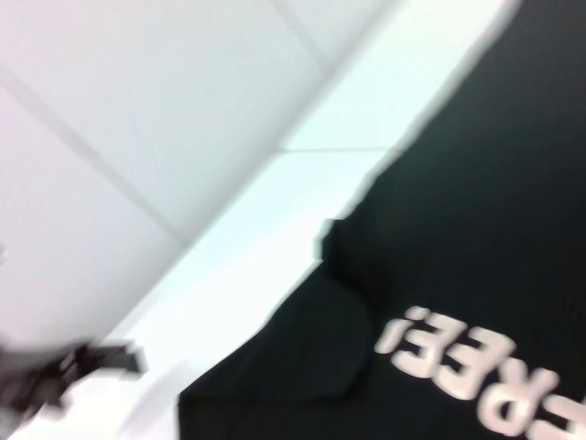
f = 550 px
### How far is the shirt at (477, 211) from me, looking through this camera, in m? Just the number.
0.479

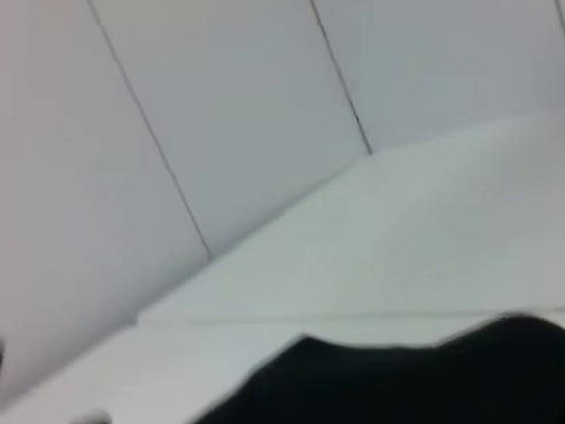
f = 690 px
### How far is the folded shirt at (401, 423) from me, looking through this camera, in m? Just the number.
0.425

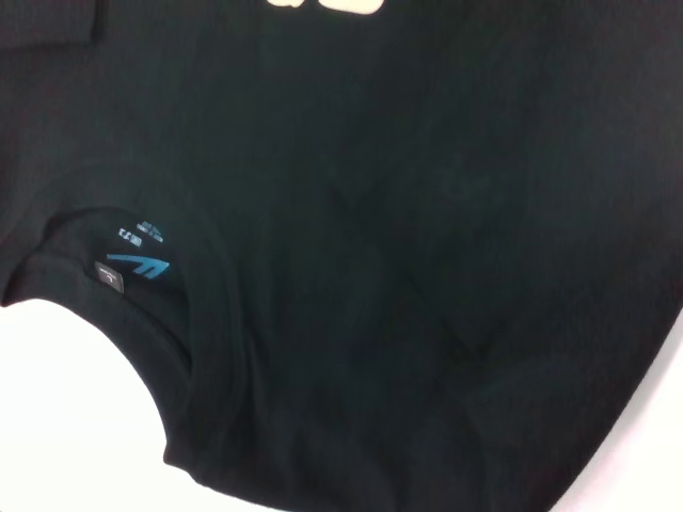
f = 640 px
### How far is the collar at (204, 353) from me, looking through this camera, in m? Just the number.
0.301

